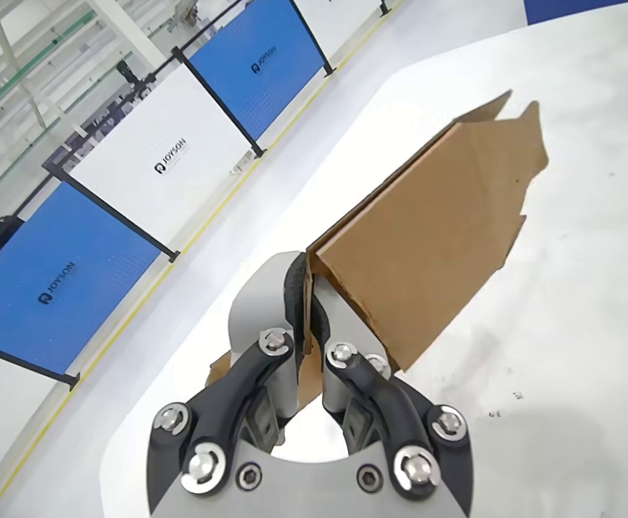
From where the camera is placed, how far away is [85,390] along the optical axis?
2.07 metres

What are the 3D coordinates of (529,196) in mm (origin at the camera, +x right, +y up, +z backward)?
(215, 63, -286)

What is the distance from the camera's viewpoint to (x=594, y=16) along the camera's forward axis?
0.40 m

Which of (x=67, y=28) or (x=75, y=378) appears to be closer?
(x=75, y=378)

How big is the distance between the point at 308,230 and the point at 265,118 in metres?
3.03

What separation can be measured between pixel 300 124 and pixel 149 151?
1.46m

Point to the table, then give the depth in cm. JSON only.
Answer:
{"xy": [590, 313], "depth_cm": 19.5}

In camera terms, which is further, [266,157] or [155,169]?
[266,157]

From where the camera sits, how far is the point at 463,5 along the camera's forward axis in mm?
2512

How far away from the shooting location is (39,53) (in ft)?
16.75

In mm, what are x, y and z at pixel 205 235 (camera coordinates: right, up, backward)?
(-987, 217, -2586)

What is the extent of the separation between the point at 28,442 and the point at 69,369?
69.4 centimetres

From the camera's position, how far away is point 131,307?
2.51 meters

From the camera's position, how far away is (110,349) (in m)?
2.26

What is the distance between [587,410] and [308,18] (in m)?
4.13

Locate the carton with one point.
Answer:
(431,236)

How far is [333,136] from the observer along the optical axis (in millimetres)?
2299

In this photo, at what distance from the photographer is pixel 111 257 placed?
7.789 ft

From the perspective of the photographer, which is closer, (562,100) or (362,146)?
(562,100)
